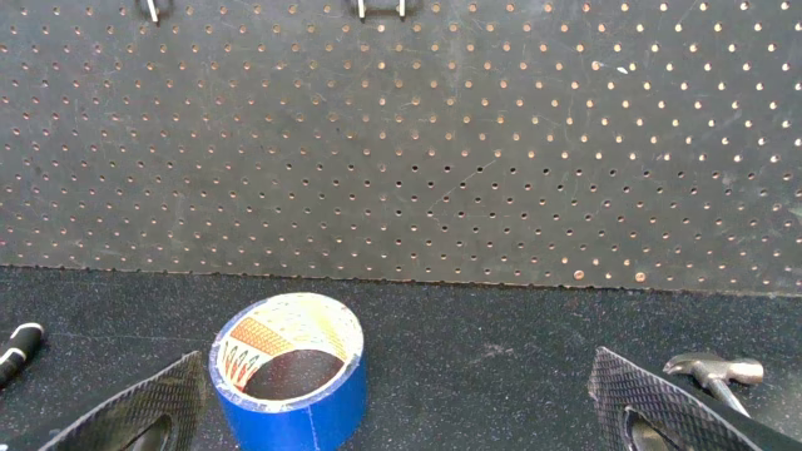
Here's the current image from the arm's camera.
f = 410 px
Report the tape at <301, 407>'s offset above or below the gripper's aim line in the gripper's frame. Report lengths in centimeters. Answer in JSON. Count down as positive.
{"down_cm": 10.3}
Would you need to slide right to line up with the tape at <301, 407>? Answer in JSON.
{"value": false}
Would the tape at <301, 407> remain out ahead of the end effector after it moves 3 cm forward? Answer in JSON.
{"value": true}
